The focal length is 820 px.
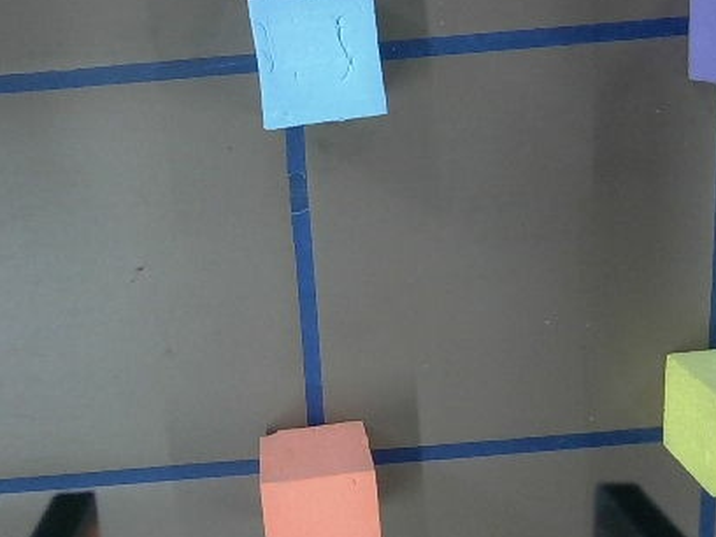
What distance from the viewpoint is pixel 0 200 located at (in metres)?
0.431

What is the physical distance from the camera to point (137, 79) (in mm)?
419

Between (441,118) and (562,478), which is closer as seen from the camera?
(441,118)

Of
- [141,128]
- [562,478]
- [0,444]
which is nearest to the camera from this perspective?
[141,128]

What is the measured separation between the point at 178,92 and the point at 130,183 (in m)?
0.057

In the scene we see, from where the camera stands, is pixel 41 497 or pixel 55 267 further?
pixel 41 497

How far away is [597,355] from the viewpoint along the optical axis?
493 millimetres

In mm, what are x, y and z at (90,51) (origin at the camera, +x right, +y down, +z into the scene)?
(-140, -114, 412)

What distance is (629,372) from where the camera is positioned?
49.8cm

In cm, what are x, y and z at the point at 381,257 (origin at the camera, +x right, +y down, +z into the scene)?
(1.3, -0.7, 46.2)

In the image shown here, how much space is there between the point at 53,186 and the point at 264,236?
0.389 ft

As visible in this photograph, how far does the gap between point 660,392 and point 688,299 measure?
5.8 cm

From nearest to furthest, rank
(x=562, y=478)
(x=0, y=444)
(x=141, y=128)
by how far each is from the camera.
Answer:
(x=141, y=128) → (x=0, y=444) → (x=562, y=478)

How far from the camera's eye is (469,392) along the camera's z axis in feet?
1.615

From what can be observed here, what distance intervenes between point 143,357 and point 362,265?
0.449 feet

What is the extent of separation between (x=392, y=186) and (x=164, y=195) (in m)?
0.126

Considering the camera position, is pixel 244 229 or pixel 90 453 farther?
pixel 90 453

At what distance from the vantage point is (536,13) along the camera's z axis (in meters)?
0.430

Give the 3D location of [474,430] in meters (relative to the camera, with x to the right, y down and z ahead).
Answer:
(0.068, 0.096, 0.500)

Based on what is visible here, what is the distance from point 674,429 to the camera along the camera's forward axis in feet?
1.620

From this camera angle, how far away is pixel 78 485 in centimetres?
48.6

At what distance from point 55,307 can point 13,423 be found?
78 mm

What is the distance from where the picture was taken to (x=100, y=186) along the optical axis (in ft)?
1.425
